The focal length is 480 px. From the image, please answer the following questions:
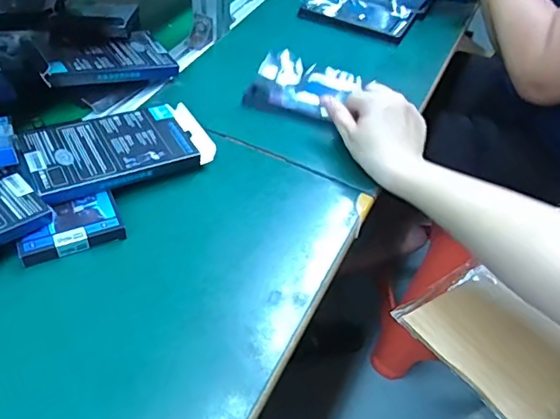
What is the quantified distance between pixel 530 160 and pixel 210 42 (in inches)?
20.96

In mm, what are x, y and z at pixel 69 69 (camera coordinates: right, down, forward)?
(-241, -159, 534)

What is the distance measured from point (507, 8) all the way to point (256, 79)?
13.88 inches

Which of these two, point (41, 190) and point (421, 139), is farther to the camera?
point (421, 139)

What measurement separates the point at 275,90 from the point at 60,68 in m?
0.26

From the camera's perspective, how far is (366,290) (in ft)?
3.83

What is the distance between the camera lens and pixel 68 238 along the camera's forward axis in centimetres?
41.8

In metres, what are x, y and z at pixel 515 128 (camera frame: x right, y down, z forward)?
(0.359, -0.124, 0.814)

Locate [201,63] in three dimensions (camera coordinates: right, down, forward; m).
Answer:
(-0.111, -0.199, 0.667)

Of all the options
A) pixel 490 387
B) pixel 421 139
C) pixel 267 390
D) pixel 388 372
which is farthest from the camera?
pixel 388 372

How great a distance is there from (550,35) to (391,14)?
229mm

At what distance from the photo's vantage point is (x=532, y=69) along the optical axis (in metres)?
0.68

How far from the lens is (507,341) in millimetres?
457

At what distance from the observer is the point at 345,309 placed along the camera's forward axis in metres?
1.17

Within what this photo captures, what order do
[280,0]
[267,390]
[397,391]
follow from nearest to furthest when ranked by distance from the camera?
1. [267,390]
2. [280,0]
3. [397,391]

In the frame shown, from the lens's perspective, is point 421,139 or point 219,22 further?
point 219,22

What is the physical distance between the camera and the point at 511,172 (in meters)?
0.88

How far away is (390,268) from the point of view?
3.777ft

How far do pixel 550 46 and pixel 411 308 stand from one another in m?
0.39

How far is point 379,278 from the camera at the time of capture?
1.16 meters

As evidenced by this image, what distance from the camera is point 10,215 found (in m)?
0.40

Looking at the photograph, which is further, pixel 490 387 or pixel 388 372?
pixel 388 372

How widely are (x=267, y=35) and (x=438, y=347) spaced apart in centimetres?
49.0
